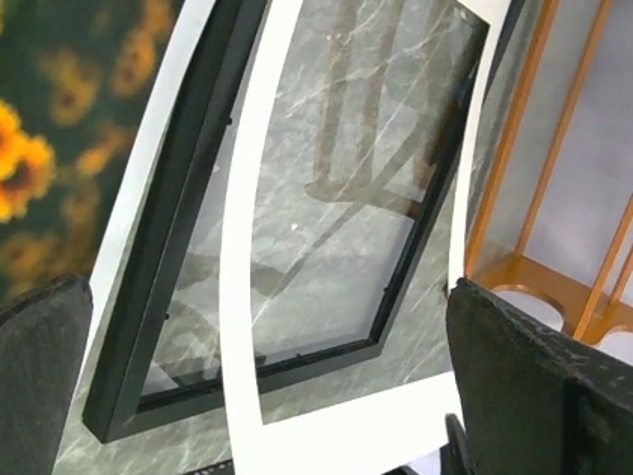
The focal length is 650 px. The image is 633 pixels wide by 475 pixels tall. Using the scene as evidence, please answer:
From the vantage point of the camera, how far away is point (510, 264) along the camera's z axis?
900 millimetres

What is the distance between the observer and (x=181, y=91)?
35.7 cm

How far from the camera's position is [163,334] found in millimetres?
438

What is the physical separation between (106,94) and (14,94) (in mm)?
48

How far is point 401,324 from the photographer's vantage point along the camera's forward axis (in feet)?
2.479

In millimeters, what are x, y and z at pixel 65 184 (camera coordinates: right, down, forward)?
(-128, -27, 326)

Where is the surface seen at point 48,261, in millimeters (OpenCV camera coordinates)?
(-142, 13, 339)

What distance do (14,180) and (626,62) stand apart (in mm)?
798

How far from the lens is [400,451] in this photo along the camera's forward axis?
1.725 feet

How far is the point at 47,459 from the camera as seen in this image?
12.5 cm

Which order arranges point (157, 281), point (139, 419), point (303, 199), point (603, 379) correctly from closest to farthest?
point (603, 379) < point (157, 281) < point (139, 419) < point (303, 199)

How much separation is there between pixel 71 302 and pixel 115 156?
8.74 inches

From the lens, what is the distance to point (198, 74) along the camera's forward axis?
1.152 ft

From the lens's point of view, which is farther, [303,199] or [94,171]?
[303,199]

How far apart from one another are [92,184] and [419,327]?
21.36 inches

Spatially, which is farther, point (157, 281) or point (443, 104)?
point (443, 104)

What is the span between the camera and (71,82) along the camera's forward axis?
30.4 centimetres

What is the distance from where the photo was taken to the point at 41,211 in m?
0.322

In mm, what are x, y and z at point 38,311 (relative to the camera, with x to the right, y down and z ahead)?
(-51, 13, 117)

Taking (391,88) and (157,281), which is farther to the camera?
(391,88)

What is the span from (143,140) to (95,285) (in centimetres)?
8.9

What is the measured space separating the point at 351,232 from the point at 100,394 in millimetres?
263

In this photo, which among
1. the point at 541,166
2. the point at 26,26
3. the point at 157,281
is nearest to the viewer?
the point at 26,26
